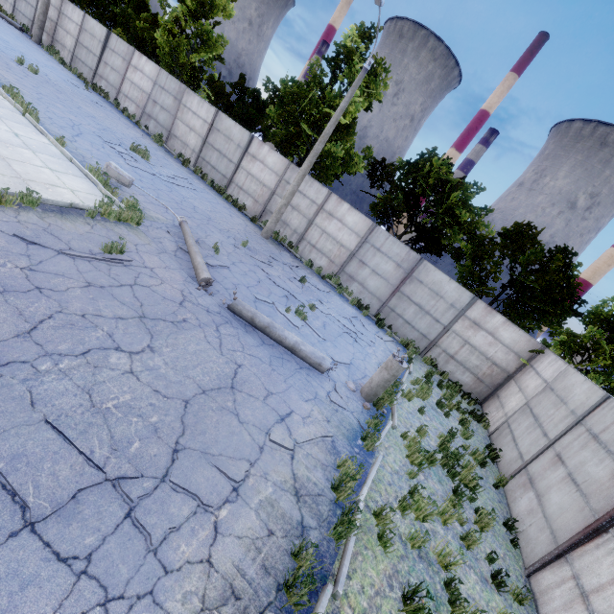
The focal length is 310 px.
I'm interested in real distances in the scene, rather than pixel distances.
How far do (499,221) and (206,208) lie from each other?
76.5m

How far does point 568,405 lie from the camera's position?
883 centimetres

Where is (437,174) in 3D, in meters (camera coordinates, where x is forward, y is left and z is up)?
(18.20, -7.76, 7.88)

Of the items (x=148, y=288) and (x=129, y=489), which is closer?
(x=129, y=489)

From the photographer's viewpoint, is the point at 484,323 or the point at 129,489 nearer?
the point at 129,489

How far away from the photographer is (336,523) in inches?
178

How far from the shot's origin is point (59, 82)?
1697 centimetres

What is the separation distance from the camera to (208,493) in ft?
12.7

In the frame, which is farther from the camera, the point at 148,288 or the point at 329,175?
the point at 329,175

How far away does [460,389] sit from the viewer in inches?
536

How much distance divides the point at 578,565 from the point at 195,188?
18.3 m

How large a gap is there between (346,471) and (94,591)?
380 centimetres

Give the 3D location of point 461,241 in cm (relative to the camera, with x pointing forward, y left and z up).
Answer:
(1920, -969, 411)

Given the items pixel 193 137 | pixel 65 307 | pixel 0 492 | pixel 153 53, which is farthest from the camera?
pixel 153 53

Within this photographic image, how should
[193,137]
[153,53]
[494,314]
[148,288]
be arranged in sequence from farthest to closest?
1. [153,53]
2. [193,137]
3. [494,314]
4. [148,288]

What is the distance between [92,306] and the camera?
5.29m

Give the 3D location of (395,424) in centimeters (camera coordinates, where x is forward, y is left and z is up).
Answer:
(783, -226, -300)

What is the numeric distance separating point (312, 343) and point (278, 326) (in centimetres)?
167

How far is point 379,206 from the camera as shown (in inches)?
824

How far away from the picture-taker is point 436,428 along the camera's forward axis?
371 inches

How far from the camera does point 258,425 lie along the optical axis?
17.4ft

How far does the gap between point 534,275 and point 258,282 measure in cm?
1396

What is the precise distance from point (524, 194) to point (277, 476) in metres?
86.4
